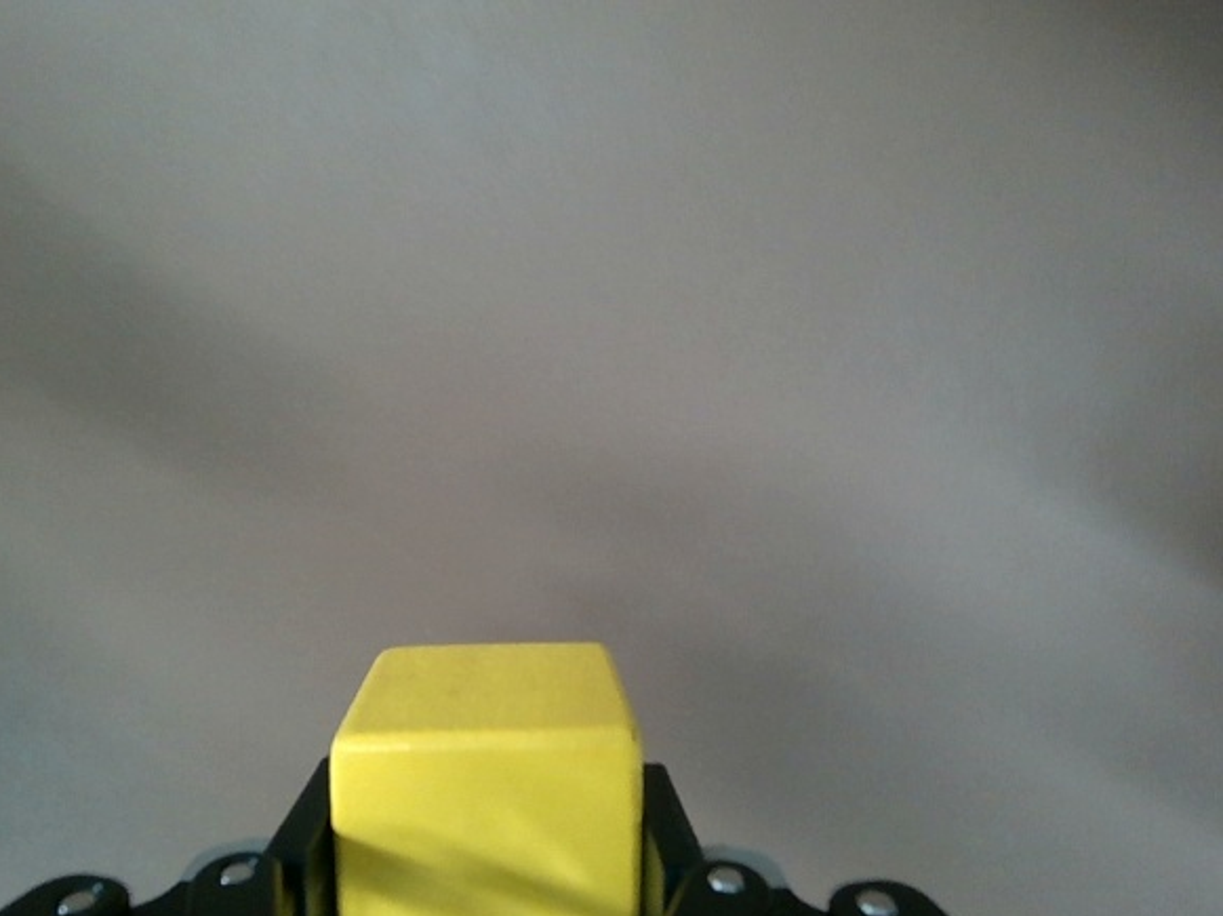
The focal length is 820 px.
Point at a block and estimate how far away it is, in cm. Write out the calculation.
Location: (487, 811)
Endpoints: (333, 827), (640, 827)
Size in the image = 640 - 333 = 307 px
Real size ≈ 5.1 cm
Distance = focal length · real size / size in the image = 820 · 5.1 / 307 = 13.6 cm
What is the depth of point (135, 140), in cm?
33.7
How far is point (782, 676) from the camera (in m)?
0.387
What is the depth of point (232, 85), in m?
0.329
